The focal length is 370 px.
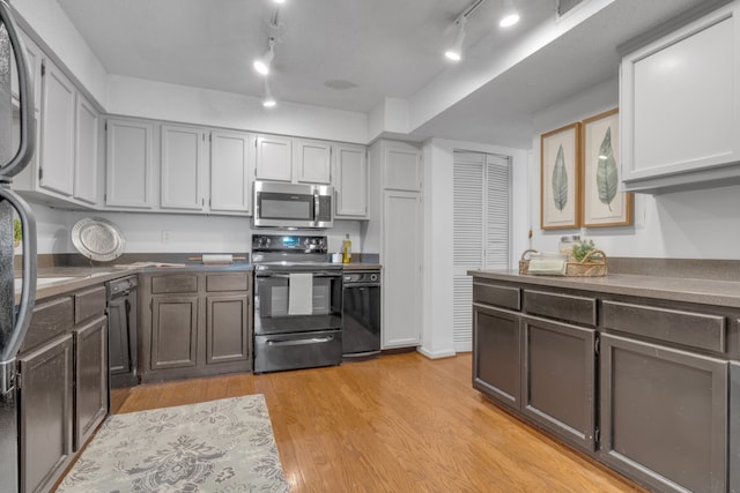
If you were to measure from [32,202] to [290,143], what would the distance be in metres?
2.11

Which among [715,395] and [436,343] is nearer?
[715,395]

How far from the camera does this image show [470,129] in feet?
11.6

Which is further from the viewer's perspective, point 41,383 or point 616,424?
point 616,424

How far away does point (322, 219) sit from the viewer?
3.82 meters

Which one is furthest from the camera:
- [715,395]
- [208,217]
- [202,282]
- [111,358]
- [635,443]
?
[208,217]

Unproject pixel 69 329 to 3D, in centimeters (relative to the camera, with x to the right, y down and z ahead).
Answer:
(-140, 39, 173)

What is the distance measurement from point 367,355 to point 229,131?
2.57 meters

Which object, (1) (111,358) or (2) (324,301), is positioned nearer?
(1) (111,358)

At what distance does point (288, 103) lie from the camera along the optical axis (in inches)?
147

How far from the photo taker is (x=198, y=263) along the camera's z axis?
364 centimetres

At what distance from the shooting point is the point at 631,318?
1.66 meters

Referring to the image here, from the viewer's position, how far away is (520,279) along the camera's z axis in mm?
2268

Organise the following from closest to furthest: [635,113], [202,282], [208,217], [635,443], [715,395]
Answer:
[715,395] → [635,443] → [635,113] → [202,282] → [208,217]

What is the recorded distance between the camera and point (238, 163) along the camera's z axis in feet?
11.8

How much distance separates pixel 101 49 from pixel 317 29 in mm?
1693

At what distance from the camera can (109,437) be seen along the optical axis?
2129mm

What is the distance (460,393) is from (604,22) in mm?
2500

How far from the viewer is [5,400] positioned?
35.1 inches

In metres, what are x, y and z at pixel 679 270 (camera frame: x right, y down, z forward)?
(1.75, 0.14, 2.09)

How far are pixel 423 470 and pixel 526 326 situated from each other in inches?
40.1

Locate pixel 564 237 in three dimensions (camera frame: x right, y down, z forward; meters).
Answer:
(1.47, -0.07, 2.78)

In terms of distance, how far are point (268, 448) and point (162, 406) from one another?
1.04m
